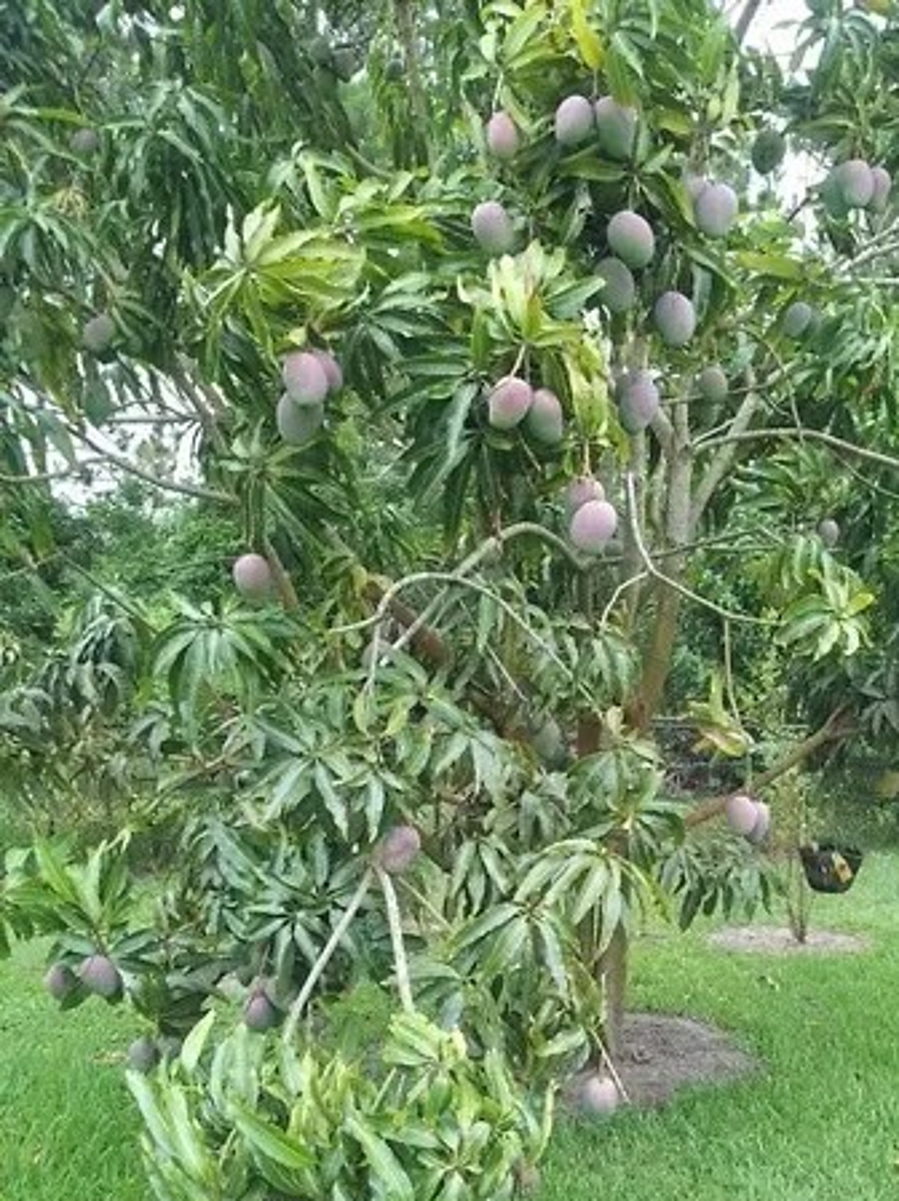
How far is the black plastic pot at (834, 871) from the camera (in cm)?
480.5
